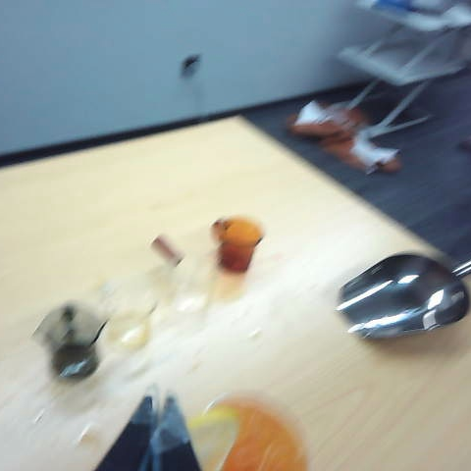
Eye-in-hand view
left or right the lemon slice	right
depth of the lemon slice	24 cm
